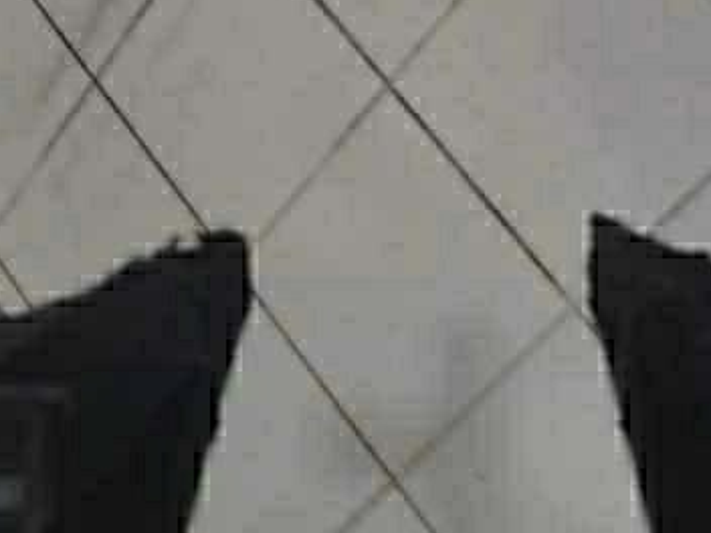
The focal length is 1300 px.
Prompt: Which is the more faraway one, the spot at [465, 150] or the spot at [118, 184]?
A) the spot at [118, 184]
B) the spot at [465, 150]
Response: A)

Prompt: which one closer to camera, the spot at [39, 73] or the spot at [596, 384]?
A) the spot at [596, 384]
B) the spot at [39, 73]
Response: A)

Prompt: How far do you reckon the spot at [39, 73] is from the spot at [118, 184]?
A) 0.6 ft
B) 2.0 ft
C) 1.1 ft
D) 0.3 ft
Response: A)

